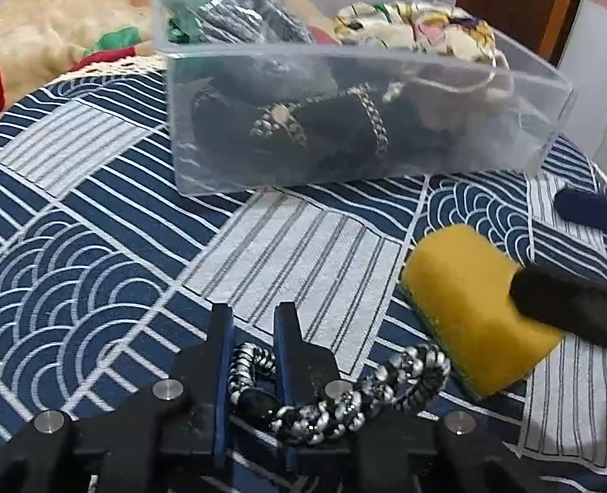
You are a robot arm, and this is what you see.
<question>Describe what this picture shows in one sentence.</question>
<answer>A black gripper holds a braided black-and-silver cord or bracelet above a navy-and-white patterned cloth, with a yellow sponge and a clear plastic bin of assorted items nearby.</answer>
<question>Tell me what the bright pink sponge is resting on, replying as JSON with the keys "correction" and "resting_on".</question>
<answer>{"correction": "The sponge is yellow, not bright pink", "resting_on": "navy-and-white patterned cloth"}</answer>
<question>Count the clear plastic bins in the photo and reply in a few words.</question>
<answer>One clear bin</answer>
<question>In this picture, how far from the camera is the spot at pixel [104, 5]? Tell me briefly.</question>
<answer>It's about 496 millimeters away.</answer>
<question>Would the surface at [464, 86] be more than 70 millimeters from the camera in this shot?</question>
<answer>yes</answer>
